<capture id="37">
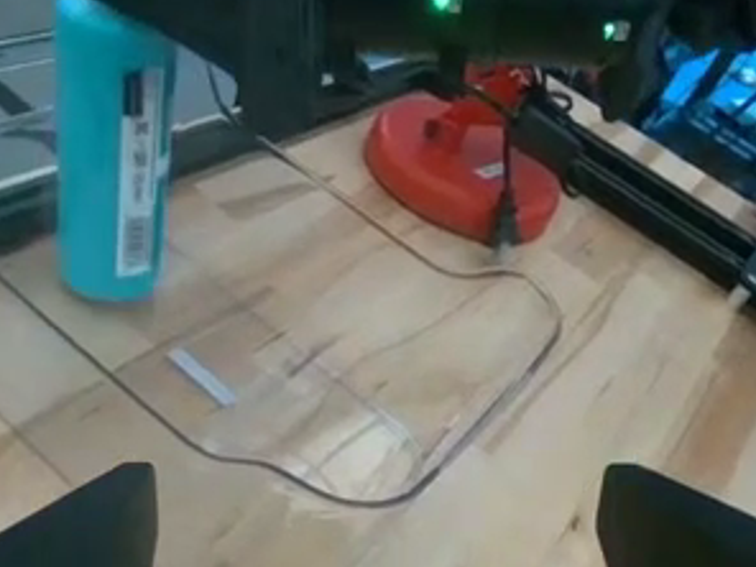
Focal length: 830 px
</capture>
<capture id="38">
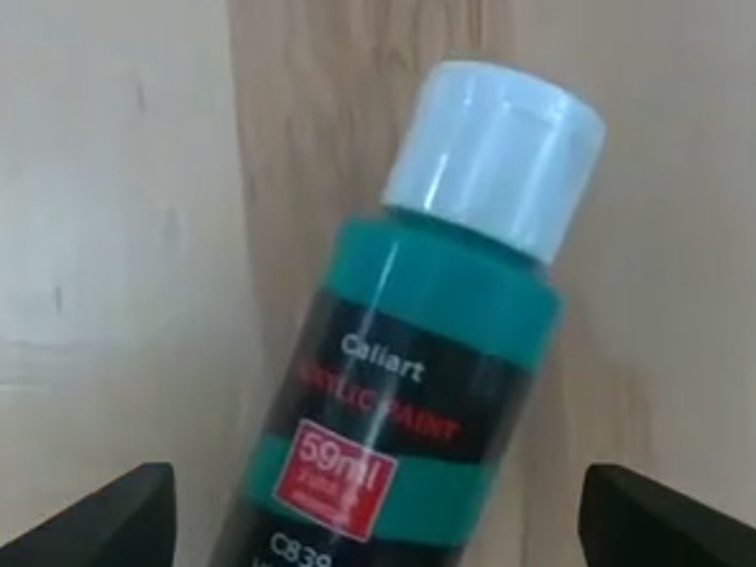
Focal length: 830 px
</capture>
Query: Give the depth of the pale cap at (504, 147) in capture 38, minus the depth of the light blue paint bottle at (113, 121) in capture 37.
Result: -23.1 centimeters
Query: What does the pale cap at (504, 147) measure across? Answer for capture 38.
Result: 2.5 centimeters
